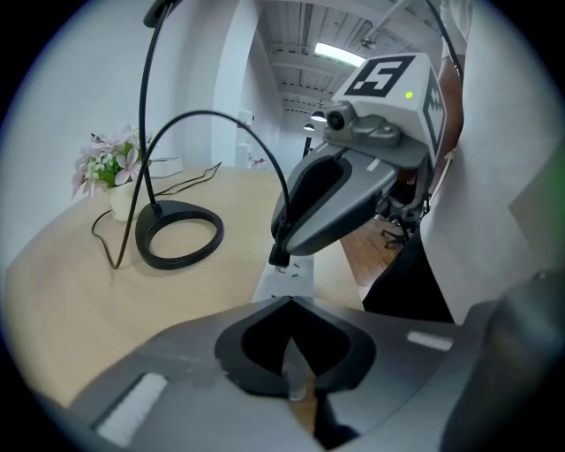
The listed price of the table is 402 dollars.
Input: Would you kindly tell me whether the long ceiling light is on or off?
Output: The long ceiling light is on.
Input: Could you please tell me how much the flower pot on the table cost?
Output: I'm sorry, but I can't tell the flower pot's price from the photo.
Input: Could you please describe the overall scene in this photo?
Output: A light wooden table with a curved edge stands beside a white wall, holding a potted arrangement of pink and white flowers and a black stand with a ring-shaped base. A grey gripper with a black-and-white marker on it holds the end of a black cable above a white strip, while another gripper's jaws fill the bottom of the view. Behind them is a room with a white ceiling, a lit ceiling light and a wooden floor.
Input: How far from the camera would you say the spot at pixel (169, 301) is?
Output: 10.8cm
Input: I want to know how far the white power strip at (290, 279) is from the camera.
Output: 13.1cm
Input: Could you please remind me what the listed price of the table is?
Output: 402 dollars
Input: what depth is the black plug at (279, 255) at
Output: 11.5cm
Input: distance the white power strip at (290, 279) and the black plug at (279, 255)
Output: 3.4cm
